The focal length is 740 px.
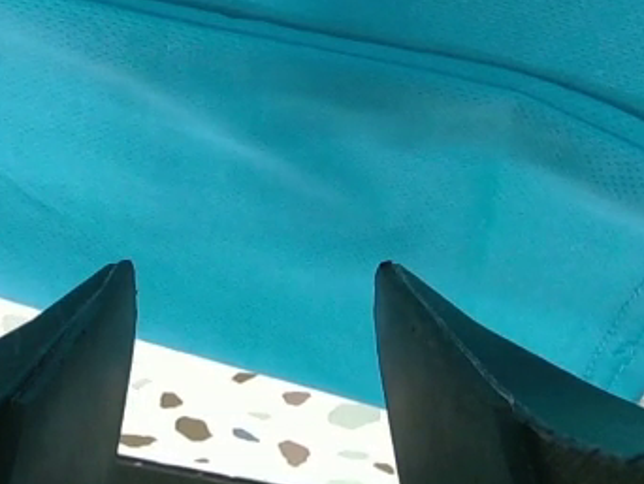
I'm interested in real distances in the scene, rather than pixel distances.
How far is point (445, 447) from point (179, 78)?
10.5 cm

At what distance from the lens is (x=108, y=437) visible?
0.389 feet

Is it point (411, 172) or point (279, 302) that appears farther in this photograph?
point (279, 302)

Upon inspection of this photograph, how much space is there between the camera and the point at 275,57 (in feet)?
0.518

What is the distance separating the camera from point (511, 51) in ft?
0.503

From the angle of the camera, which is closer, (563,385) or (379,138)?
(563,385)

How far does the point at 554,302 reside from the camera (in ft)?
0.685

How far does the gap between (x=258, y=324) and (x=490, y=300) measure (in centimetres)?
7.0

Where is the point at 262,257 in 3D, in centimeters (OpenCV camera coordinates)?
(-1.7, 0.4, 20.8)

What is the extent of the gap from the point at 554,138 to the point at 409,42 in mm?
38

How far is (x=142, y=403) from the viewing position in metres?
0.284

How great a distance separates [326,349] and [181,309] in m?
0.047

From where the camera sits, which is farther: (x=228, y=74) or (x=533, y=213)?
(x=533, y=213)

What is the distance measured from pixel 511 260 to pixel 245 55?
0.089 m

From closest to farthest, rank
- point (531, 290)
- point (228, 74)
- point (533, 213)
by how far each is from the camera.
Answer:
point (228, 74)
point (533, 213)
point (531, 290)

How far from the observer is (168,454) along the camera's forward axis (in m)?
0.314

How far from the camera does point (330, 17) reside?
151mm

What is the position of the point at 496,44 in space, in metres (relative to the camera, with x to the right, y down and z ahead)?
(0.035, -0.041, 0.152)

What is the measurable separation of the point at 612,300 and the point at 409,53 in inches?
3.72

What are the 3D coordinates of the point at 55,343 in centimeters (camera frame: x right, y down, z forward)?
(-3.5, 1.3, 9.5)

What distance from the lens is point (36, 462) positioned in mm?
81

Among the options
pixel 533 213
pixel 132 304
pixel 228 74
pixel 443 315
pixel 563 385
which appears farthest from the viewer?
pixel 533 213

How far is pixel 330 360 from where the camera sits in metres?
0.242
